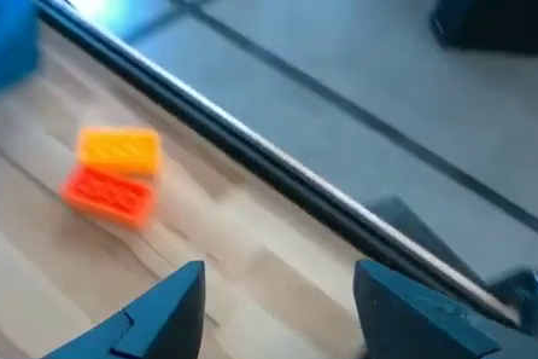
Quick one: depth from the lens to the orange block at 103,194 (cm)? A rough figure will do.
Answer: 31
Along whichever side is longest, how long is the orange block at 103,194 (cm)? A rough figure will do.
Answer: 7
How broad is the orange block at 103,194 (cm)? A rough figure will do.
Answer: 3
